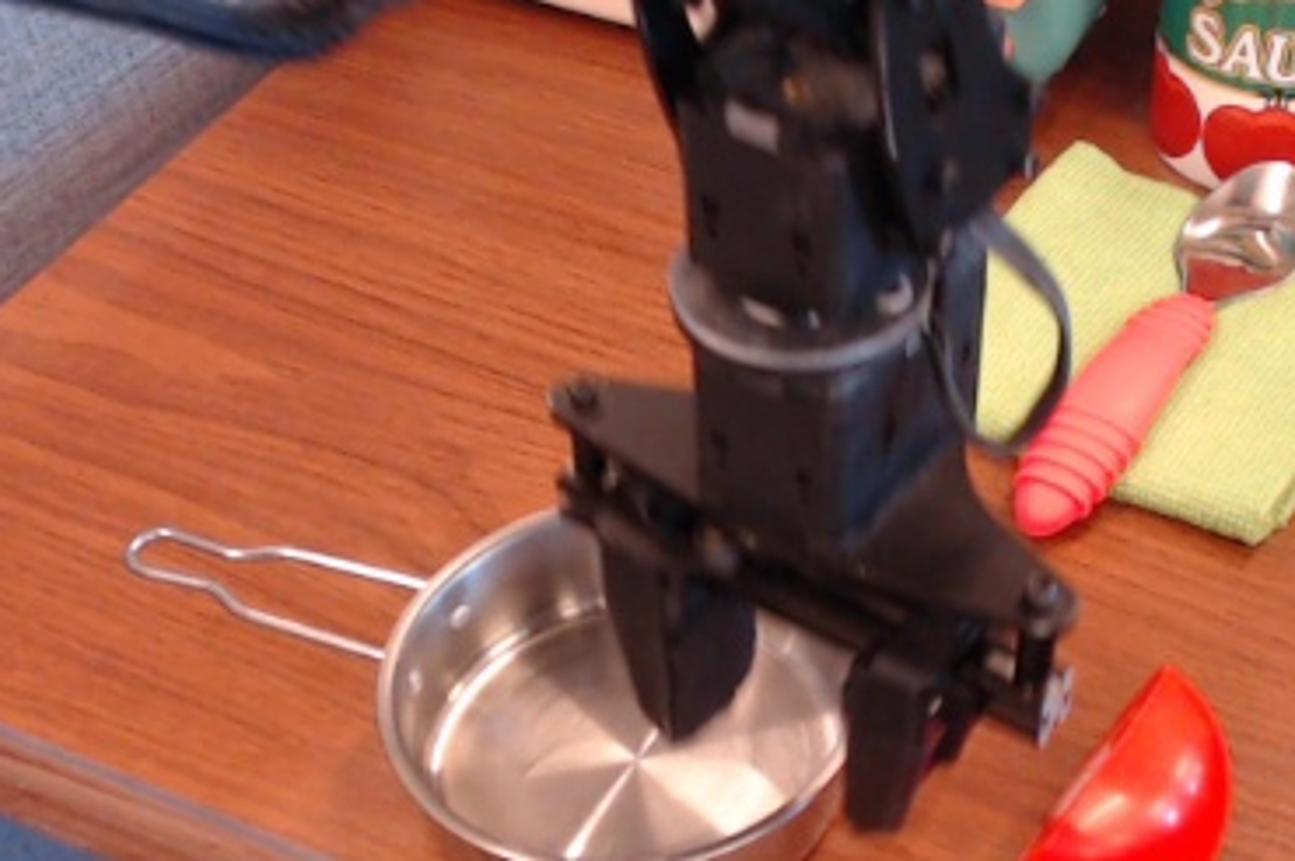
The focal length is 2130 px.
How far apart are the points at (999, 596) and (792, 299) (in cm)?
6.1
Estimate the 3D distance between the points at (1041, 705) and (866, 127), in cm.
10.4
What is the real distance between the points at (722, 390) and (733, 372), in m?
0.005
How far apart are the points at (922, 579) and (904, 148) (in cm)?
8.1
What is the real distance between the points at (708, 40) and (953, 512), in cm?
8.9
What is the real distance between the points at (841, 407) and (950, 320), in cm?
3.1
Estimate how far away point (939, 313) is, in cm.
34.1
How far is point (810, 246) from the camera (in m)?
0.307
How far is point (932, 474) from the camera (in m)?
0.362
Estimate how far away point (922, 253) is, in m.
0.311
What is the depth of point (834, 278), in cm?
30.8
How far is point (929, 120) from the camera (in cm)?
29.1
